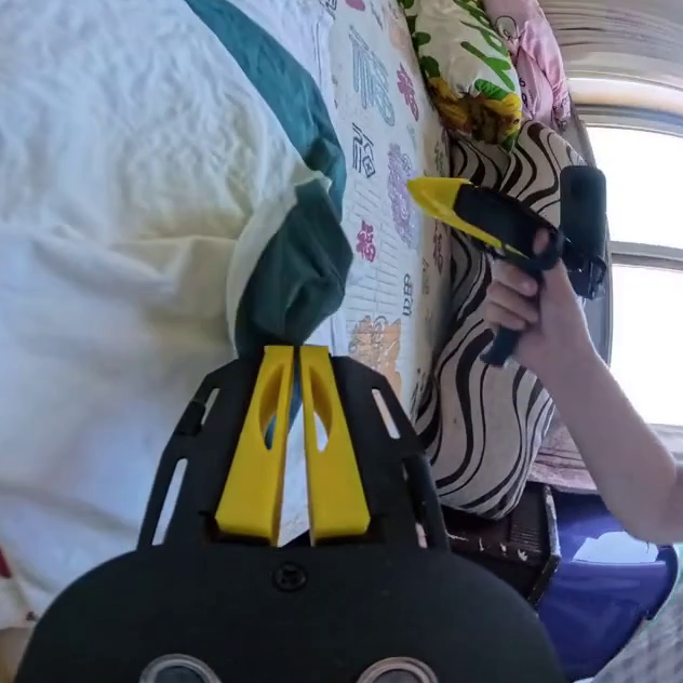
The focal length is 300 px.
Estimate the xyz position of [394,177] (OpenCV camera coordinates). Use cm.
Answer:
(9.1, -25.9, 44.4)

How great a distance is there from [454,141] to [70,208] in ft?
3.841

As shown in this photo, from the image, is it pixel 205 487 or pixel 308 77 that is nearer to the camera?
pixel 205 487

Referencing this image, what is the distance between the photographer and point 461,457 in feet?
1.986

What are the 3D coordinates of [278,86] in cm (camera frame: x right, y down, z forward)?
(-4.6, -21.5, 19.8)

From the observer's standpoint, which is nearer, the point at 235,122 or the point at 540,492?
the point at 235,122

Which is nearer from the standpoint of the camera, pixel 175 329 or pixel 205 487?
pixel 205 487

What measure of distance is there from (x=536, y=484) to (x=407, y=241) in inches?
33.24

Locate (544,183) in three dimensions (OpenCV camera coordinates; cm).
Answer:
(57.6, -42.8, 67.7)

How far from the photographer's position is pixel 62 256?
0.099 metres

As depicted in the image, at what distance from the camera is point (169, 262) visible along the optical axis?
148 millimetres

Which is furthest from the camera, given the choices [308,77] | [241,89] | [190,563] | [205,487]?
[308,77]

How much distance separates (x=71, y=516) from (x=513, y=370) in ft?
2.376

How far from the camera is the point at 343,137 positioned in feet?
0.984

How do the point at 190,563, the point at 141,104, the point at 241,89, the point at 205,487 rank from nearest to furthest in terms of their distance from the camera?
the point at 190,563, the point at 205,487, the point at 141,104, the point at 241,89

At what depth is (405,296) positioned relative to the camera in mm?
501

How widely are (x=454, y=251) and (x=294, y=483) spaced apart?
864 millimetres

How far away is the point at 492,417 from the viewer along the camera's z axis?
0.604 meters

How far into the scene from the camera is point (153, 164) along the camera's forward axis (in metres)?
0.131

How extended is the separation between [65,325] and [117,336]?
0.028 metres

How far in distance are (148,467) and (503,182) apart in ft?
3.354

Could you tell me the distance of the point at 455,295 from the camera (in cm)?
88.6

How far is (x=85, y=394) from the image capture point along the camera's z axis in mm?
115
